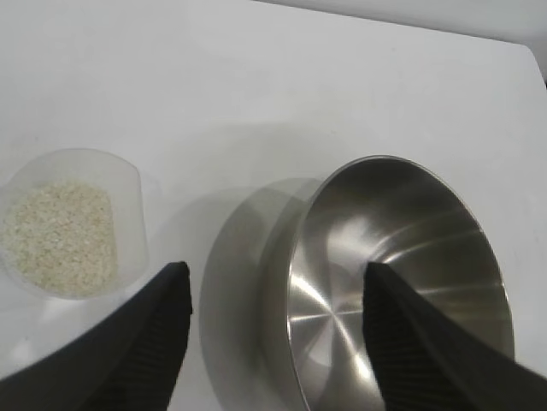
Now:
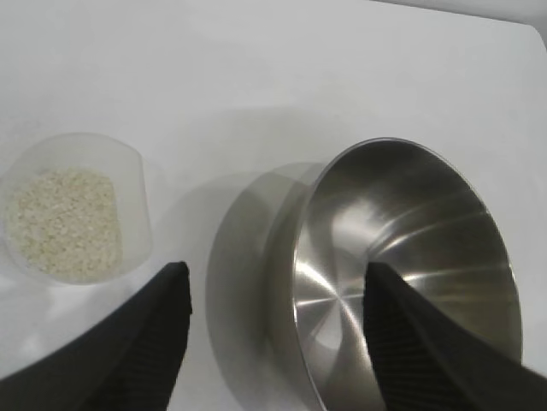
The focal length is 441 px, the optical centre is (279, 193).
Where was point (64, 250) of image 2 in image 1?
[60, 264]
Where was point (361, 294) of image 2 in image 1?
[354, 311]
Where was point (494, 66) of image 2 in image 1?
[489, 85]
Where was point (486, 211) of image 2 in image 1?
[480, 230]
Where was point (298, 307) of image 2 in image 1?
[292, 323]
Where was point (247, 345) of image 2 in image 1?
[240, 361]
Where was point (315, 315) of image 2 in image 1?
[309, 331]
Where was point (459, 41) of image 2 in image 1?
[455, 60]
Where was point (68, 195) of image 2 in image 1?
[65, 209]
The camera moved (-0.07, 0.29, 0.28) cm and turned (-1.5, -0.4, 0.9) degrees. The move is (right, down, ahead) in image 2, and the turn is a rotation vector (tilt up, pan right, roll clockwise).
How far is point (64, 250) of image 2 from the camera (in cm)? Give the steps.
Match in image 1: (60, 264)
Lens distortion: small
Without the rotation = (60, 264) rotated by (1.5, 0.4, -0.9) degrees = (66, 255)
Disparity in y = 255 − 250 = 5 px, too small to triangulate
Depth ≈ 21.4 cm
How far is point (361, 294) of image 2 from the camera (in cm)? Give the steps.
Match in image 1: (354, 311)
Lens distortion: small
Without the rotation = (354, 311) rotated by (1.5, 0.4, -0.9) degrees = (358, 298)
Disparity in y = 298 − 294 = 4 px, too small to triangulate
Depth ≈ 36.2 cm
